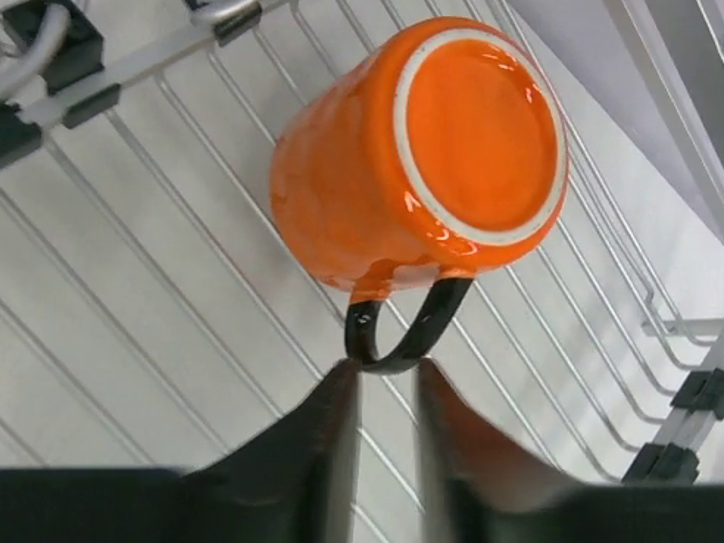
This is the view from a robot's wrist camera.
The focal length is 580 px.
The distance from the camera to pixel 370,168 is 17 centimeters.
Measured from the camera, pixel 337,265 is 22 centimeters away.
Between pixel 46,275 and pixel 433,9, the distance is 25 centimeters.
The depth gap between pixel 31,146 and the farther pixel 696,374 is 14 centimeters.
